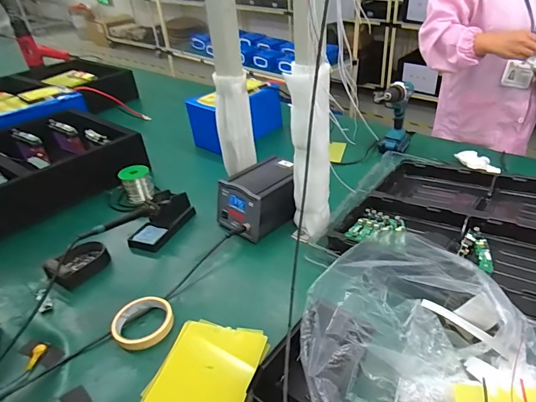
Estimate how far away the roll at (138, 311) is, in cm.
61.9
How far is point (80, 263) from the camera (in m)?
0.72
